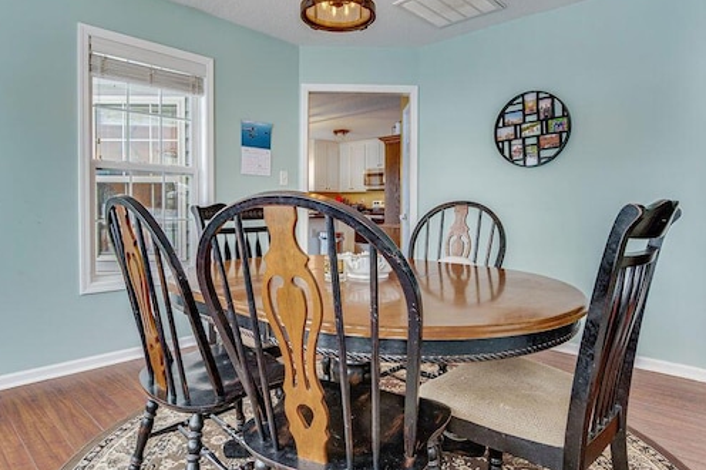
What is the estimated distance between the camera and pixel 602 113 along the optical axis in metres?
2.99

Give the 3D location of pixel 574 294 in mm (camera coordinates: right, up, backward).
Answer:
(697, -184, -1430)

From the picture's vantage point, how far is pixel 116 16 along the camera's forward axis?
9.28 ft

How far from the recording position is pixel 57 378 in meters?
2.64

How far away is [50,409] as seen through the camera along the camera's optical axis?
88.6 inches

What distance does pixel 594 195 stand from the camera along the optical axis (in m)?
3.05

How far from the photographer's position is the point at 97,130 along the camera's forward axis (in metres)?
2.86

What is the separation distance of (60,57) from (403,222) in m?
2.86

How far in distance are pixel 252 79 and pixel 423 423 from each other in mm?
3190

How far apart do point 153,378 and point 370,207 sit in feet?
24.7

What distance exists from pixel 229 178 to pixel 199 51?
95 centimetres

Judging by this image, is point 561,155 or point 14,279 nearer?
point 14,279

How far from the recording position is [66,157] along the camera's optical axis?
105 inches

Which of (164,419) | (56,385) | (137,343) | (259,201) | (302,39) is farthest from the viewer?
(302,39)

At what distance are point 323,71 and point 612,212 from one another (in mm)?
2530

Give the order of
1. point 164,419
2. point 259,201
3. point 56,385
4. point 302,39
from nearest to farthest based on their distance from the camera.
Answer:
point 259,201, point 164,419, point 56,385, point 302,39

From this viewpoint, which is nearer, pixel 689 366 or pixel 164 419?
pixel 164 419

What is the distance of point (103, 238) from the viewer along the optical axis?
2.89 meters

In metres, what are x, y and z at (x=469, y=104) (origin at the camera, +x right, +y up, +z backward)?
(0.95, 1.07, -3.65)

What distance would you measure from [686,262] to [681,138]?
74 cm

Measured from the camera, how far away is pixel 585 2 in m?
3.02

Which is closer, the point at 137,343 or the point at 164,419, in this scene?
the point at 164,419

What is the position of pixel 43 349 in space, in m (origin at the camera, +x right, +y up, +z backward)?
(-1.77, -0.65, -2.62)
